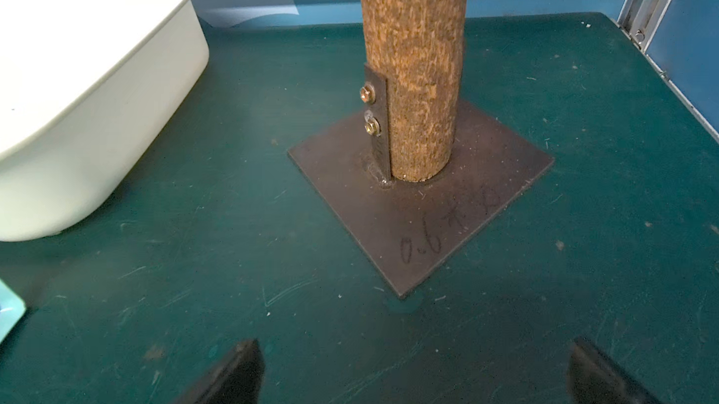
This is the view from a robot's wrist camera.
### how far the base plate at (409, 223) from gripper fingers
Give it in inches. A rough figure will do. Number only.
5

